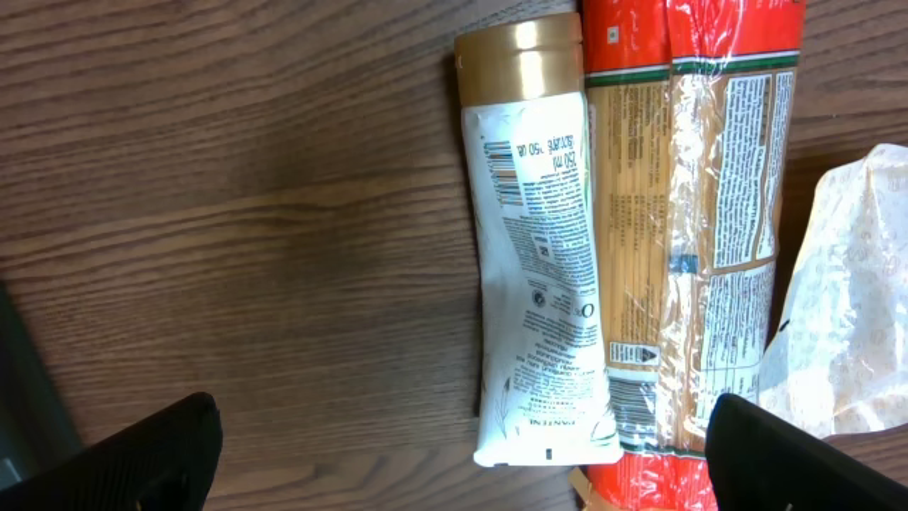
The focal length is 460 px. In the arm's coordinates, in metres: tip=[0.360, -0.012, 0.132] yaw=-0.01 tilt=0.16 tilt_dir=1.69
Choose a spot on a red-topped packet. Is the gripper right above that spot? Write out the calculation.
Red-topped packet: at (691, 58)
Where the gripper would land: (461, 241)
Offset right in the image ≈ 0.082 m
Offset up in the image ≈ 0.081 m
Image right, in the arm's axes = (cos(yaw), sin(yaw)) = (cos(-0.01), sin(-0.01)) = (1.000, -0.010)
Image up, in the arm's axes = (-sin(yaw), cos(yaw)) = (0.010, 1.000)
Move = offset right * image right + offset up * image up = 0.082 * (1.000, -0.010) + 0.081 * (0.010, 1.000) = (0.083, 0.080) m
Target = tip + move = (0.360, -0.012) + (0.083, 0.080) = (0.443, 0.068) m
Distance to move = sqrt(0.083^2 + 0.080^2) = 0.115 m
Lined up (within 0.02 m)? 0.115 >= 0.02, so no
